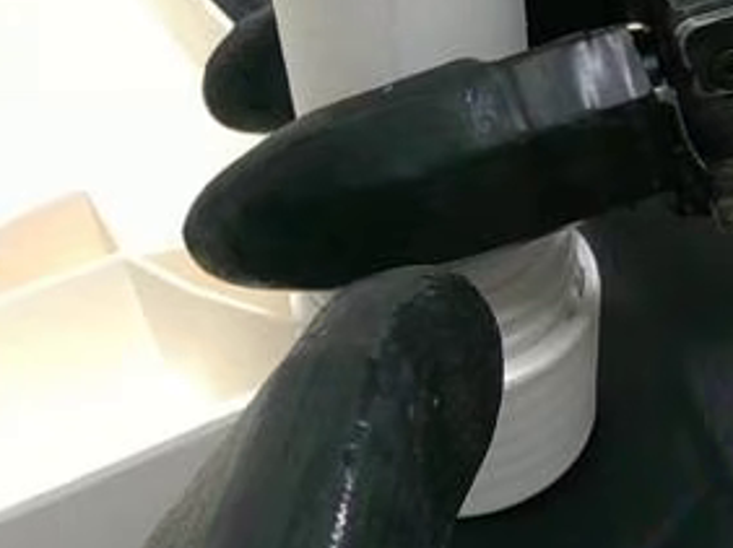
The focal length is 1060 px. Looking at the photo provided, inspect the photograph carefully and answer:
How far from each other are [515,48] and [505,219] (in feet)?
0.11

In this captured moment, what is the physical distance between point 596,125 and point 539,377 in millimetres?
70

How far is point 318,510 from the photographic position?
2.49 inches

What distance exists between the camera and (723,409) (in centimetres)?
22.6

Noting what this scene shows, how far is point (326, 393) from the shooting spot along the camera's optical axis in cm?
7.1

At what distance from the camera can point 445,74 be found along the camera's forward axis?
140 mm

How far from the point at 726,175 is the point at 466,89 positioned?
0.121ft

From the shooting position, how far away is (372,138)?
13.9 cm

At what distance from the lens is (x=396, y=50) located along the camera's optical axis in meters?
0.15

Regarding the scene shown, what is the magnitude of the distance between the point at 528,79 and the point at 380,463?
8.1cm

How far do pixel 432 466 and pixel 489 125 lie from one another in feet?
0.23

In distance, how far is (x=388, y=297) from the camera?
8.6 centimetres

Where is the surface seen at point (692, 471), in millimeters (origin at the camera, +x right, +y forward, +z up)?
(68, 215, -41)

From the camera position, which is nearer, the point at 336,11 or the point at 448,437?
the point at 448,437

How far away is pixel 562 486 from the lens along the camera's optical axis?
0.22 meters

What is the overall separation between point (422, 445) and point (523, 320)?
11.4 centimetres

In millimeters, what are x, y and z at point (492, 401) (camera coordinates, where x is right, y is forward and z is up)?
(12, 99, -12)

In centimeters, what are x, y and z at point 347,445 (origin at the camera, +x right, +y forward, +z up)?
(-0.1, 6.7, -1.1)

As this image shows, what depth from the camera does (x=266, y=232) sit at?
14.7 cm
